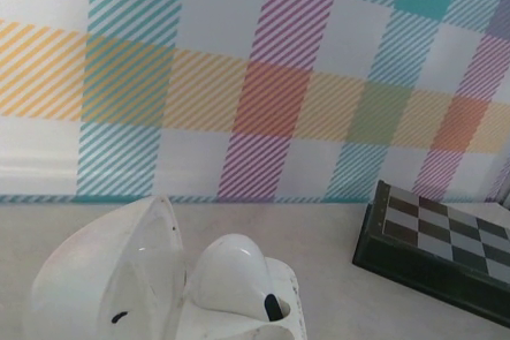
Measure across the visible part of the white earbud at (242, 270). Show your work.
True size ≈ 1.4 cm
Endpoints: (233, 313), (249, 238)
Size in pixels = sqrt((249 - 233)^2 + (313 - 238)^2) = 77 px
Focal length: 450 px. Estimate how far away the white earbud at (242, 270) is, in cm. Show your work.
Distance = focal length * true size / size in pixels = 450 * 1.4 / 77 = 8.2 cm
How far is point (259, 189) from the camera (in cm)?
61.5
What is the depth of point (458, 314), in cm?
48.0
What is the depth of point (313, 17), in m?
0.511
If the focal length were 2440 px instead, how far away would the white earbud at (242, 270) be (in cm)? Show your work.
Distance = focal length * true size / size in pixels = 2440 * 1.4 / 77 = 44.4 cm
